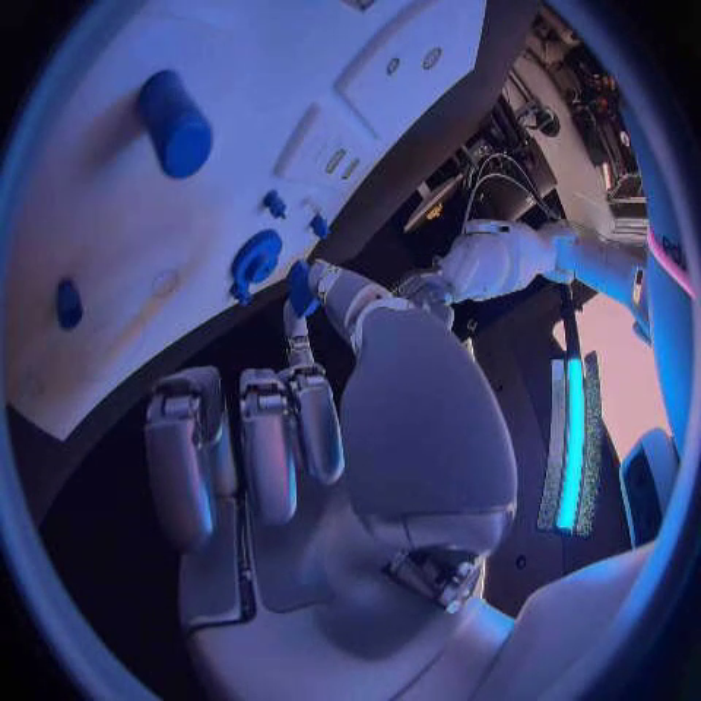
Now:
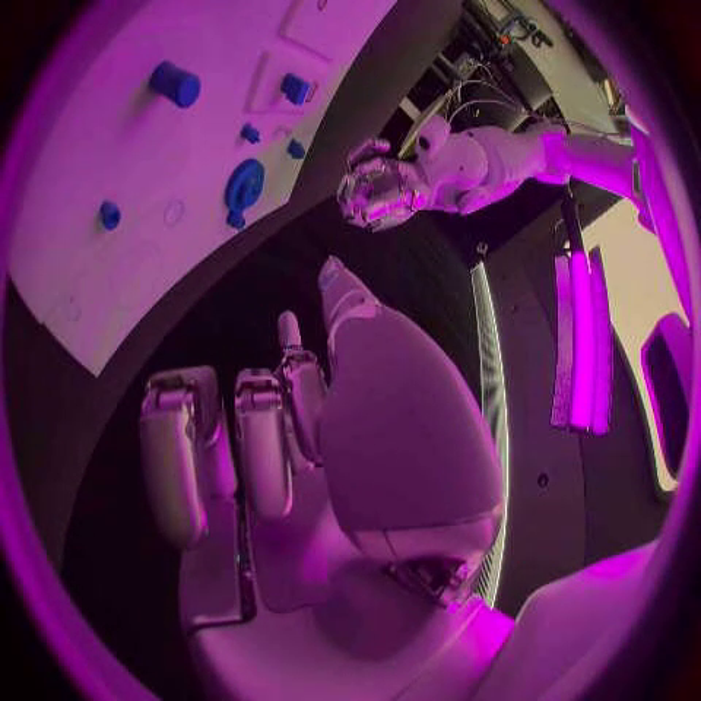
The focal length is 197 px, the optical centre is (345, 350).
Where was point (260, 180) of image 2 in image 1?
[276, 256]
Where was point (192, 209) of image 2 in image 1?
[190, 280]
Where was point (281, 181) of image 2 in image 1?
[295, 253]
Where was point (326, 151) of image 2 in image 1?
[345, 225]
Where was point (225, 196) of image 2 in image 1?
[232, 267]
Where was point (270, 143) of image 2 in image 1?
[294, 217]
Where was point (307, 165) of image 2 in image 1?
[323, 238]
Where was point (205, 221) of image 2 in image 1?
[204, 291]
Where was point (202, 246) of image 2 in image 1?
[198, 315]
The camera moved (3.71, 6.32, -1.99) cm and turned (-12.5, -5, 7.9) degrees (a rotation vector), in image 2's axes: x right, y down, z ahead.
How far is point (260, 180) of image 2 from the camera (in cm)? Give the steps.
Match in image 1: (276, 256)
Lens distortion: too large to triangulate
Estimated depth: about 21.2 cm
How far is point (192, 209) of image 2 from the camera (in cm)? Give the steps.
Match in image 1: (190, 280)
Lens distortion: too large to triangulate
Estimated depth: about 15.6 cm
